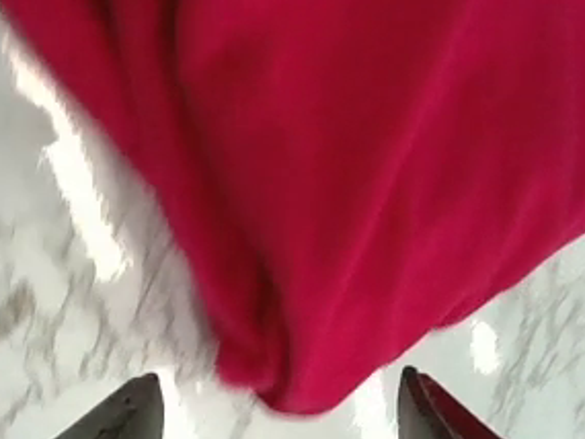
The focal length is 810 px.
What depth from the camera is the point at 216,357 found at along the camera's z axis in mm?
239

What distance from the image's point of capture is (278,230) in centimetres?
19.7

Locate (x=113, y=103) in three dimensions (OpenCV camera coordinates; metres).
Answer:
(-0.041, -0.026, 0.185)

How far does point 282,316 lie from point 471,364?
14.3 cm

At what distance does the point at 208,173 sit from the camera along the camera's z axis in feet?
0.64

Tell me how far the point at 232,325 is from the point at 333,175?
0.05m

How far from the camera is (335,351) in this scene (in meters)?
0.22

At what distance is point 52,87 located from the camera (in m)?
0.18

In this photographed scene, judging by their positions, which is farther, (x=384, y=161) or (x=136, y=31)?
(x=384, y=161)

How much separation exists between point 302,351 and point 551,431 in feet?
0.75

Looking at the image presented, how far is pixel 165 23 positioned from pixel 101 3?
0.01 meters

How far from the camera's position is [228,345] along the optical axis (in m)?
0.21

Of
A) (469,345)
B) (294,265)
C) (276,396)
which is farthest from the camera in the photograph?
(469,345)

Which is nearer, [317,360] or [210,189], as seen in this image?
[210,189]

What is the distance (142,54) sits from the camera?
179 millimetres

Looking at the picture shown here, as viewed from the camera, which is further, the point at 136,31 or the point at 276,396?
the point at 276,396

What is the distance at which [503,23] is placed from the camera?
0.23 metres

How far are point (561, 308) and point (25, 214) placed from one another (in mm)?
245

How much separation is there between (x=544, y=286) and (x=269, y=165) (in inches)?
7.31

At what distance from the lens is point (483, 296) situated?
267 mm

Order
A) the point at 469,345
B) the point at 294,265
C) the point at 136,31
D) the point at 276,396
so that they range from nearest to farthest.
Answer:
the point at 136,31 < the point at 294,265 < the point at 276,396 < the point at 469,345

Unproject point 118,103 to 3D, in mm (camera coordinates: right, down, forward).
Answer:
(-40, -26, 185)

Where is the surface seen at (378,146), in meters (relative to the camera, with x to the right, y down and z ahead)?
(0.021, -0.018, 0.203)
